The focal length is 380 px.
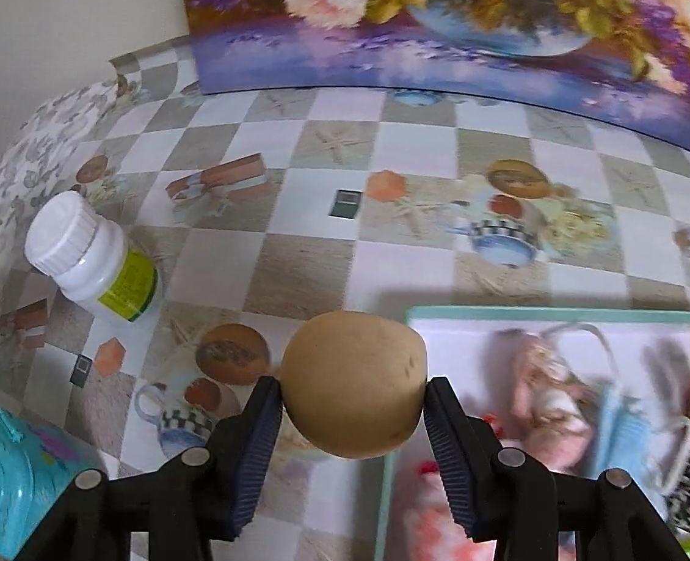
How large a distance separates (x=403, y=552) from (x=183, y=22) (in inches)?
23.70

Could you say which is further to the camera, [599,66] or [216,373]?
[599,66]

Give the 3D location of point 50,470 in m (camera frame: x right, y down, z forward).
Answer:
(-0.168, 0.107, 0.144)

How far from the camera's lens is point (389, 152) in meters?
0.28

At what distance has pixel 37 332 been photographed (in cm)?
25.3

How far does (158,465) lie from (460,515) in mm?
204

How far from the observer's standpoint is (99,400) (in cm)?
22.0

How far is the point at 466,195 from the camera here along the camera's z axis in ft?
0.84

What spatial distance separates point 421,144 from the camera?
0.28 metres

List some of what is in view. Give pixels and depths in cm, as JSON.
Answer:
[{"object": "counter", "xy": [318, 247], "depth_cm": 25.3}, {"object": "box", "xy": [574, 311], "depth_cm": 18.0}, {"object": "tan ball", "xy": [355, 385], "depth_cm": 10.7}]

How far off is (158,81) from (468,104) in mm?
379

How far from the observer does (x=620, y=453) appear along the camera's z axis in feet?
0.43

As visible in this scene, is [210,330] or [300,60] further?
[300,60]

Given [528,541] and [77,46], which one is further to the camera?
[77,46]

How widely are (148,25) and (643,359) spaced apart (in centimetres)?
66.4

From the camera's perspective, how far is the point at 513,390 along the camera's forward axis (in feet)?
0.57

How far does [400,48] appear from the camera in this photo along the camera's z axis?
29.2cm

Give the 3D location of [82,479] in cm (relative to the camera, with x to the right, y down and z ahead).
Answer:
(-5.8, 4.4, 5.9)
